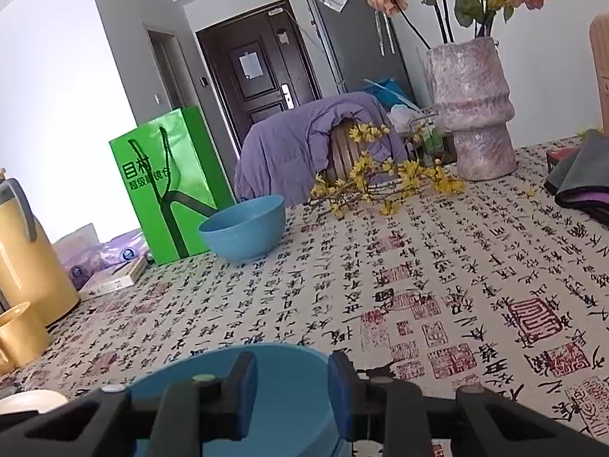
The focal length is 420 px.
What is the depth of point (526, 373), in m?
0.27
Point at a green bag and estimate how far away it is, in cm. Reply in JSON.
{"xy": [169, 164], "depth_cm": 75.8}
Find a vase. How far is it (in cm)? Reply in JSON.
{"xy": [465, 76], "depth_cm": 60.0}
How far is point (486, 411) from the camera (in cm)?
7.6
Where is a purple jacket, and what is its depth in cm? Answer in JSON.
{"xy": [284, 149], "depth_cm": 139.9}
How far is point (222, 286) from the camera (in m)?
0.62
